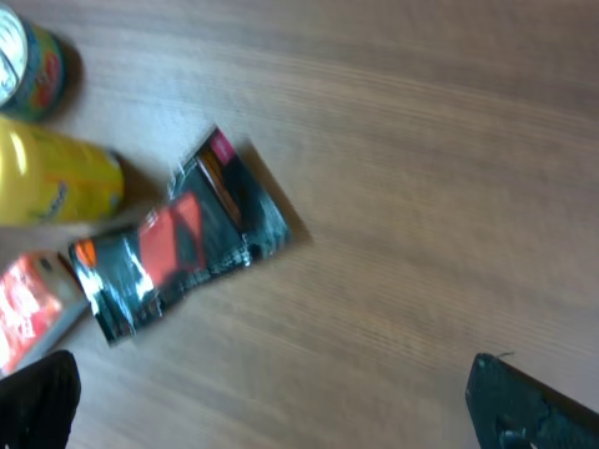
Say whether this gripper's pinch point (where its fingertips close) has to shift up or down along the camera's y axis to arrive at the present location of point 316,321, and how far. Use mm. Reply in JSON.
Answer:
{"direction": "down", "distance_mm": 24}

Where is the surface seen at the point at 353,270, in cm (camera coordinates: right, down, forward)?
(3.2, 2.7, 24.2)

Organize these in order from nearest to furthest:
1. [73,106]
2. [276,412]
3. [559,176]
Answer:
[559,176] → [276,412] → [73,106]

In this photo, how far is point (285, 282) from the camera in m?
0.251

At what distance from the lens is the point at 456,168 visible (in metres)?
0.231

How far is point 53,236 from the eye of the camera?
289mm

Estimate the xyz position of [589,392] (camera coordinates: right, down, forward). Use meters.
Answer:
(0.149, 0.086, 0.217)

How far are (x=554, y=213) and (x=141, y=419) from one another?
0.286m

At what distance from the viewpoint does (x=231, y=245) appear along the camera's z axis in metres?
0.248

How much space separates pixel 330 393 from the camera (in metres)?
0.244

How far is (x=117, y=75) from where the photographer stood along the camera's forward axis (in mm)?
278

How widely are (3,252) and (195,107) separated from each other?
19.4 centimetres

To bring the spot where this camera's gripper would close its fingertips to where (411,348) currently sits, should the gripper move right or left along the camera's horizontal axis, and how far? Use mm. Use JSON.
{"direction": "right", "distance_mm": 70}

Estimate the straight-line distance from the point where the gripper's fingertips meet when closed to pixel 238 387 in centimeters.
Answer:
17.9

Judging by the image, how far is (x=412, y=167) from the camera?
0.773 ft

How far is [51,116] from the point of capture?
0.290 meters

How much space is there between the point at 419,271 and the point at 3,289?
0.886 feet

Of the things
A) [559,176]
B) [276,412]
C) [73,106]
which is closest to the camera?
[559,176]

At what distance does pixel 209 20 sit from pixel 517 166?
8.22 inches

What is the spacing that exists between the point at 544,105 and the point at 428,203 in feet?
0.256

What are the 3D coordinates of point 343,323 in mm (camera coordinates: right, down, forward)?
(26, 59, 243)

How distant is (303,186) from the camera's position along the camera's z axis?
0.816 ft

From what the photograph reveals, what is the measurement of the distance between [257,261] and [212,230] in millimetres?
34

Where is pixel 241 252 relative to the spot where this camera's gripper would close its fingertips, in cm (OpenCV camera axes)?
(-2.9, -1.7, 15.3)

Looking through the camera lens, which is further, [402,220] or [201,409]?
[201,409]

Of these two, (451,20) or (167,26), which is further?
(167,26)

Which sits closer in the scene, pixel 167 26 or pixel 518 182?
pixel 518 182
